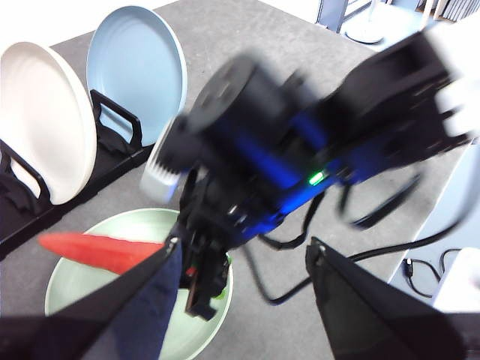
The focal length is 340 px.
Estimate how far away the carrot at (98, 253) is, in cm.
29.5
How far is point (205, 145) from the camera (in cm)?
20.6
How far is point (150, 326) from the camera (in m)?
0.098
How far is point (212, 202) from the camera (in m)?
0.228
